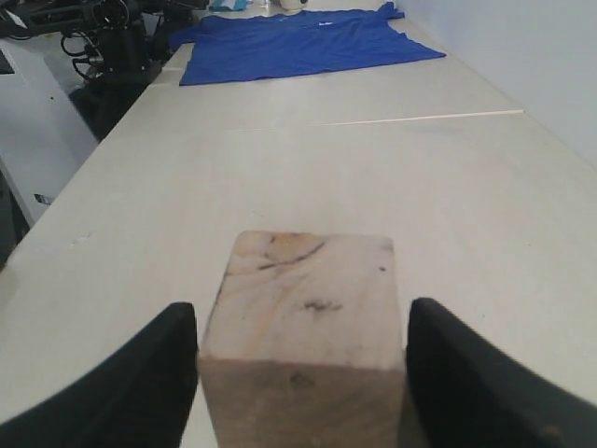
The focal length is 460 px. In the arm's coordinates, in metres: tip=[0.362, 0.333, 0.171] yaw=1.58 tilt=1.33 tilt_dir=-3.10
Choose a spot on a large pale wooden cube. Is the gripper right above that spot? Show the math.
Large pale wooden cube: at (301, 361)
Spot straight below the gripper: (302, 335)
Error right in the picture: about 0.001 m
Error up in the picture: about -0.026 m
Picture right, in the arm's axes = (cos(yaw), sin(yaw)) = (cos(1.58), sin(1.58)) = (-0.009, 1.000)
Picture up, in the arm's axes = (-sin(yaw), cos(yaw)) = (-1.000, -0.009)
Move = error right * picture right + error up * picture up = 0.001 * (-0.009, 1.000) + (-0.026) * (-1.000, -0.009) = (0.026, 0.001) m
Target = tip + move = (0.362, 0.333) + (0.026, 0.001) = (0.388, 0.334) m
Length of the move = sqrt(0.026^2 + 0.001^2) = 0.026 m
Lined up (within 0.02 m)? 0.026 >= 0.02, so no
